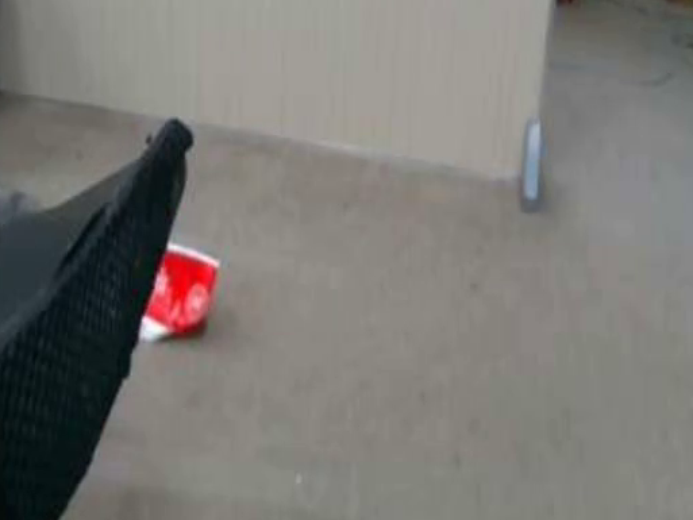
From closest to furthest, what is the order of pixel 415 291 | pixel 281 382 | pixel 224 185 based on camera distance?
pixel 281 382
pixel 415 291
pixel 224 185

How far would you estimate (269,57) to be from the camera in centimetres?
142.2

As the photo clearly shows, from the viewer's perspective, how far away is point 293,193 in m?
1.282

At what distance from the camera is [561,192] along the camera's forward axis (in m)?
1.377

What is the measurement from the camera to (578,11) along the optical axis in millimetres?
3070

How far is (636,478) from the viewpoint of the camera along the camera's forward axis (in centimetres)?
75.8

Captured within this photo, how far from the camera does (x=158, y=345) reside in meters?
0.911

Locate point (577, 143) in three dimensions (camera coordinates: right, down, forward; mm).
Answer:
(592, -221, 1626)

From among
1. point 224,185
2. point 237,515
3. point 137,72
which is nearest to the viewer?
point 237,515

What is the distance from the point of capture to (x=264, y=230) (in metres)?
1.161

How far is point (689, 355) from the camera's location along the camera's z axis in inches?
37.35

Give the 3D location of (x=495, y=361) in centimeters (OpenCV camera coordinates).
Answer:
(20.9, 10.6, 92.2)

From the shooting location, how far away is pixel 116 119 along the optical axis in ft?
4.871

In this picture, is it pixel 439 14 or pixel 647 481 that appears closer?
pixel 647 481

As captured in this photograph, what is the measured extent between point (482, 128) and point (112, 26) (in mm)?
813

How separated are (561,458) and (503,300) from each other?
288 mm

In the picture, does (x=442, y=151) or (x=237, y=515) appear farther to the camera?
(x=442, y=151)

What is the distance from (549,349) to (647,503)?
250 millimetres

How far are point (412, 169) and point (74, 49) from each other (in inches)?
29.97

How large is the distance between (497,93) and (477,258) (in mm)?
360

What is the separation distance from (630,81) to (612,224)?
1034mm

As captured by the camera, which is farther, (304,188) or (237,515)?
(304,188)

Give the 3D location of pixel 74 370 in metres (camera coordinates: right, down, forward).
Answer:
(-0.034, 0.010, 0.090)
